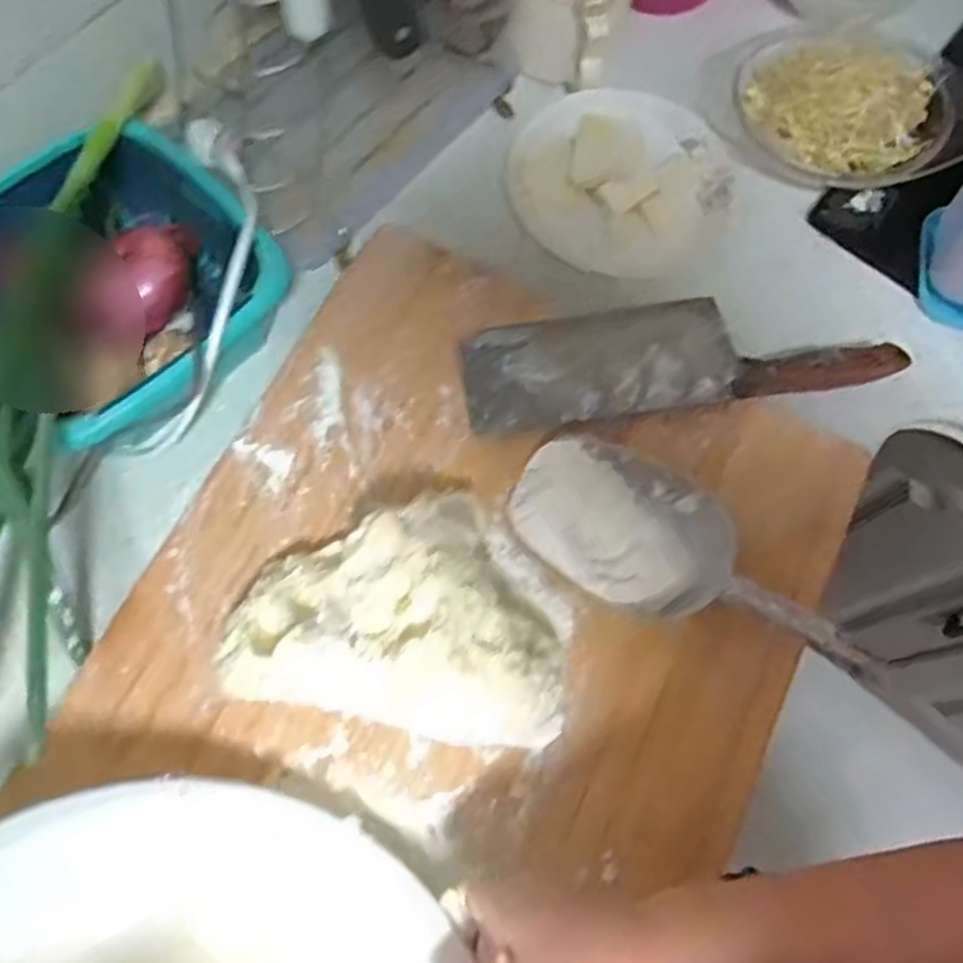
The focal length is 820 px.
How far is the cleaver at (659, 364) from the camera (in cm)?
60.0
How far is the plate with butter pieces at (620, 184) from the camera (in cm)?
66.6
